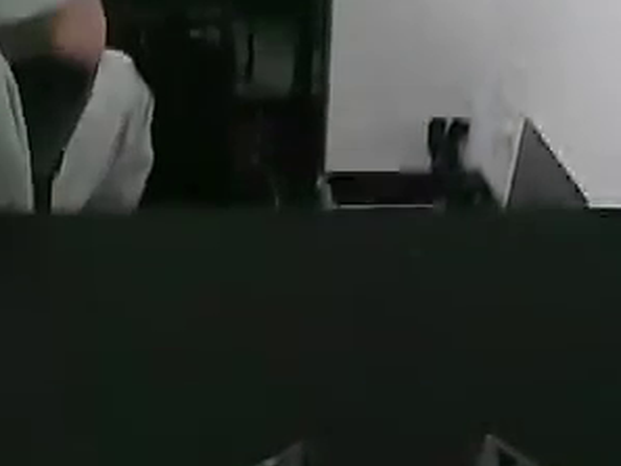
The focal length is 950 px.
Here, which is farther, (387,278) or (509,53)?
(509,53)

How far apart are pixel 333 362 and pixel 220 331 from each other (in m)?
0.052

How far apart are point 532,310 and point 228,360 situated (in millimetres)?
139

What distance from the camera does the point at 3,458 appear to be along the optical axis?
35.0 cm

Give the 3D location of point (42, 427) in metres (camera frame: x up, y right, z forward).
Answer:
(-0.073, -0.100, 0.362)

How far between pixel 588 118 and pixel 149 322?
3.195 ft

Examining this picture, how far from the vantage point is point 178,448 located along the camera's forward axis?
1.161ft

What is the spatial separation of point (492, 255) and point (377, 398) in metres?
0.118

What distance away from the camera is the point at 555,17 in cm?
137.5

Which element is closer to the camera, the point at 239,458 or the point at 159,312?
the point at 239,458

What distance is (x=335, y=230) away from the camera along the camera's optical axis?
47.4 cm

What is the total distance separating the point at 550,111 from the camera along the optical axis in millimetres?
1393

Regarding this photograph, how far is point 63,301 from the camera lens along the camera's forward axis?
16.74 inches

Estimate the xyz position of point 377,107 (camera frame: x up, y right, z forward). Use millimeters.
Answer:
(238, 128, 1821)

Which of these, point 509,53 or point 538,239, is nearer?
point 538,239

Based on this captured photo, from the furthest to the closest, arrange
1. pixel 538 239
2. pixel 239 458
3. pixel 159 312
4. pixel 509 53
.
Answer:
pixel 509 53
pixel 538 239
pixel 159 312
pixel 239 458

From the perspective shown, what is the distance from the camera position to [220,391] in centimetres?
37.9

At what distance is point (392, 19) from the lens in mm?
1728

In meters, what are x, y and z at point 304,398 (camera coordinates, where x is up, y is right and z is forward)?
(-0.066, -0.003, 0.375)

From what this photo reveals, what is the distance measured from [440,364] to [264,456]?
3.46 inches

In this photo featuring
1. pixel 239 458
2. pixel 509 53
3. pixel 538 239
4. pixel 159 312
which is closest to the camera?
pixel 239 458

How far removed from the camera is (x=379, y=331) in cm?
41.1

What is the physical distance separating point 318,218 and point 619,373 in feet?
0.561
